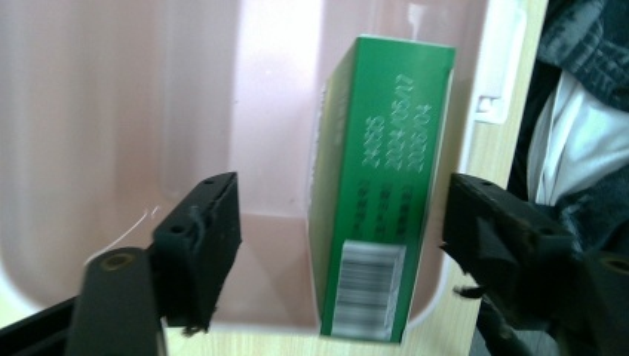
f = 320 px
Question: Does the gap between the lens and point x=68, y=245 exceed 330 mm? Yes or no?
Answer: no

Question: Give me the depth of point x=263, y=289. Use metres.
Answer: About 0.145 m.

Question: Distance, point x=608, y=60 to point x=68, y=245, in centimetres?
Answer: Somewhere around 41.6 cm.

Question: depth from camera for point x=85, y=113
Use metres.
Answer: Looks like 0.154 m.

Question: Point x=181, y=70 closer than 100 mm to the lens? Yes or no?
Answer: no

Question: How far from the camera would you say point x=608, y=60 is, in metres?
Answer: I'd say 0.283 m.

